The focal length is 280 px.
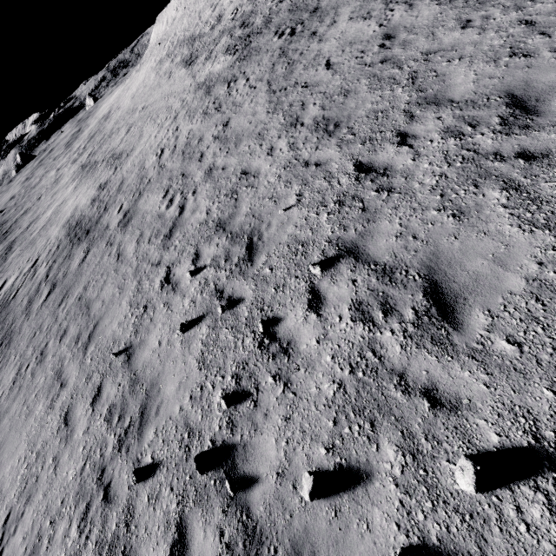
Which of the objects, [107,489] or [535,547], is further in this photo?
[107,489]

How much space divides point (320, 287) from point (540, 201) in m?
3.44

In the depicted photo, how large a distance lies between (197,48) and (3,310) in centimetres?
2692

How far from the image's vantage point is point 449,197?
15.6 ft

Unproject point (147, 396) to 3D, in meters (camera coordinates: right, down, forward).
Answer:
(-2.75, 2.49, 5.84)

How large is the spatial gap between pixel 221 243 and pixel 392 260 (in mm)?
4484

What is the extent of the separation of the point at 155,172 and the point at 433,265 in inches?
531

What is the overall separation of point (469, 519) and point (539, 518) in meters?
0.57

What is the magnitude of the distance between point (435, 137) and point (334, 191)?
87.0 inches

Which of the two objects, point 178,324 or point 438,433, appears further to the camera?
point 178,324

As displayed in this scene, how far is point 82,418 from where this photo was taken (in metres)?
6.54

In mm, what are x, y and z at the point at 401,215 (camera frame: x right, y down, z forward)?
(2237, -1122, 5023)

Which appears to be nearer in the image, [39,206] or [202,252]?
[202,252]

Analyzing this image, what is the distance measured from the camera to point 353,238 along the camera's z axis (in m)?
5.30

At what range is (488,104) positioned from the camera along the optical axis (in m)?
5.36

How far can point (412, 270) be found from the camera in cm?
438

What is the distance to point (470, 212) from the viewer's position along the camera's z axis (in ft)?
14.5

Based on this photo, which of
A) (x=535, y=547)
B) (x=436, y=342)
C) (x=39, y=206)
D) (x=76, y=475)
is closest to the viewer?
(x=535, y=547)

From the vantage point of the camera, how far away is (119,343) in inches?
292

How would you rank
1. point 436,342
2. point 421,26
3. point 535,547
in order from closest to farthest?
1. point 535,547
2. point 436,342
3. point 421,26

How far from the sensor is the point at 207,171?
10430 mm

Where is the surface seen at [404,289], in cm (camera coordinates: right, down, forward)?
(195, 18, 429)

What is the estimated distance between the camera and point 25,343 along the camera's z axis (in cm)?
1063
